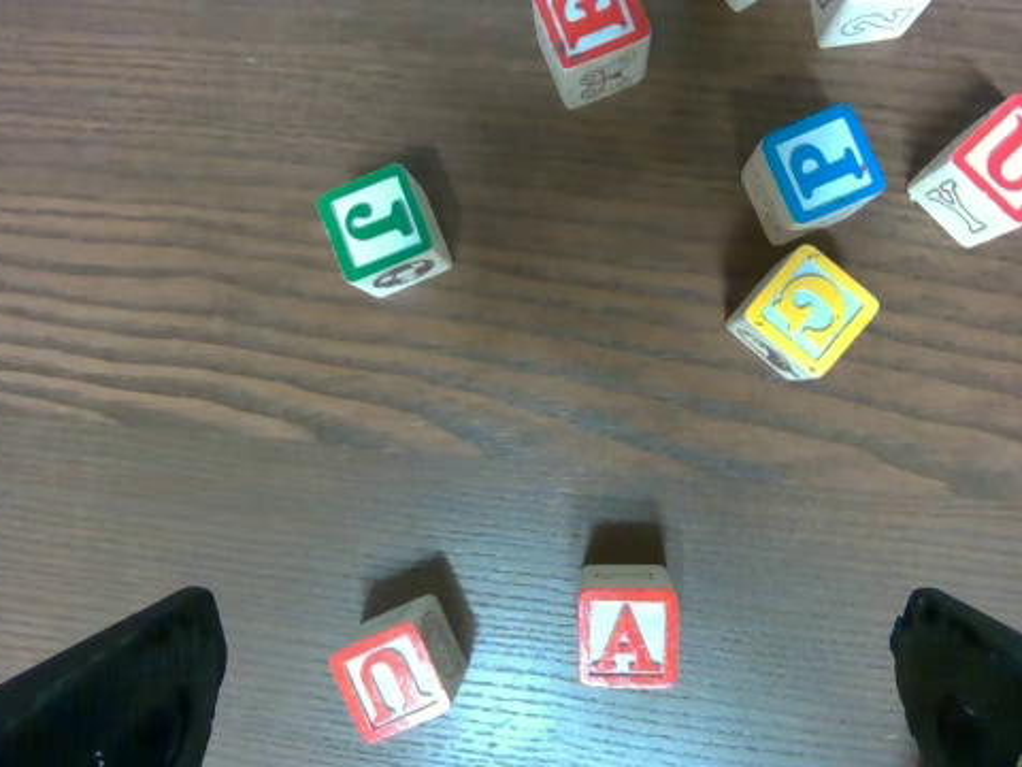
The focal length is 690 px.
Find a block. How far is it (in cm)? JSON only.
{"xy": [805, 316], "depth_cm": 20.7}
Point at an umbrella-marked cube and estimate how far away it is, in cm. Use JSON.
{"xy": [814, 173], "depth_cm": 20.8}
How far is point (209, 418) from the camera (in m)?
0.25
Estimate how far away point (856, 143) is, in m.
0.21
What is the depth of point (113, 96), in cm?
25.2
